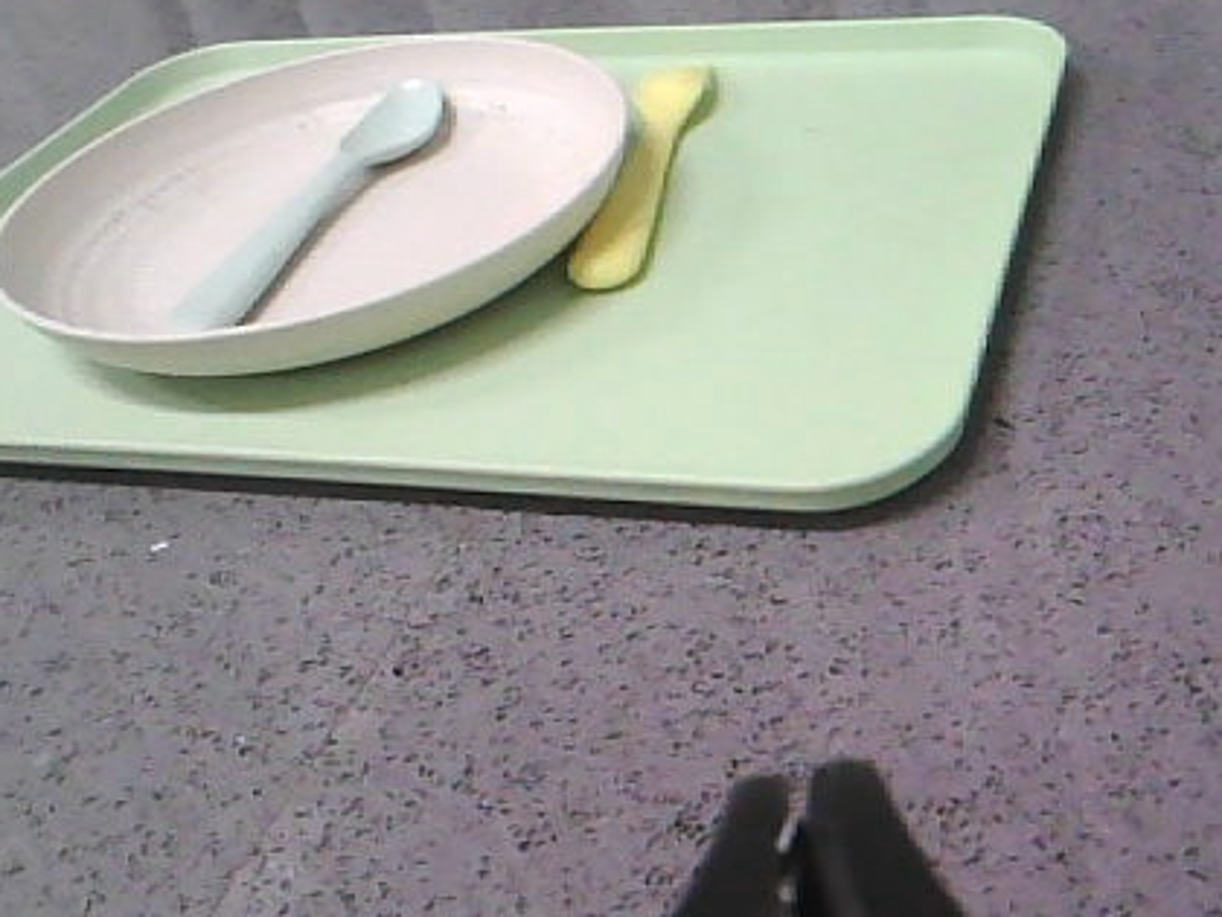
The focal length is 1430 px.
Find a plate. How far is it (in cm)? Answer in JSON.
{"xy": [138, 216], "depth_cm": 48.4}
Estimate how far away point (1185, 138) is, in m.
0.453
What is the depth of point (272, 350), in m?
0.378
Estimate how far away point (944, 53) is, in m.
0.521
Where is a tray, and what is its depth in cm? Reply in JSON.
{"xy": [789, 359], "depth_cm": 38.2}
